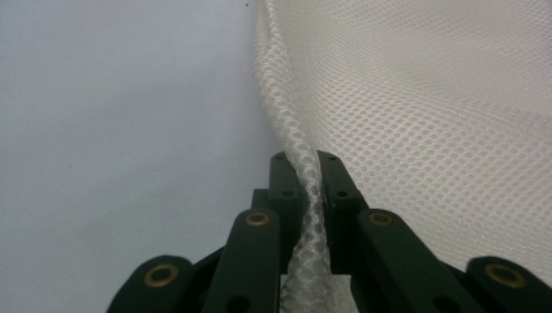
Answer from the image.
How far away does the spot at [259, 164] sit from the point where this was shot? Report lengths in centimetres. 14.7 cm
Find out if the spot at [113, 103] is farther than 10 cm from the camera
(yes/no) yes
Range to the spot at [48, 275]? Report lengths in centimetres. 11.3 cm
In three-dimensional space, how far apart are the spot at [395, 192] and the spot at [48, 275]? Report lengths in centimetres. 15.1 cm
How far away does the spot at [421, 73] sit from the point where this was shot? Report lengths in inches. 6.9 in
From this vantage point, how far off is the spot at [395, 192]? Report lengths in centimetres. 13.0 cm
